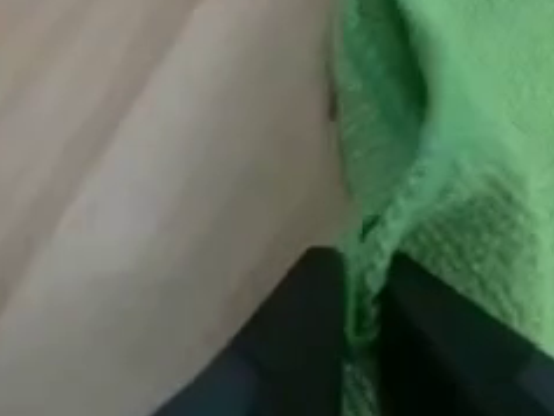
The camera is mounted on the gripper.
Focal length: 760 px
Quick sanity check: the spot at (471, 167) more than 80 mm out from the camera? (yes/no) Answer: yes
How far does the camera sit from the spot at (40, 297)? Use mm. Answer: I'd say 102 mm.
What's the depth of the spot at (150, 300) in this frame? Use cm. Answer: The spot at (150, 300) sits about 11.0 cm away.
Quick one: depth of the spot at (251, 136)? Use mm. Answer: Maybe 121 mm.
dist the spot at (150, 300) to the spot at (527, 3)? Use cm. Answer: I'd say 9.9 cm.
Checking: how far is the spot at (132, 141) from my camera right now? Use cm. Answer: Approximately 10.9 cm.
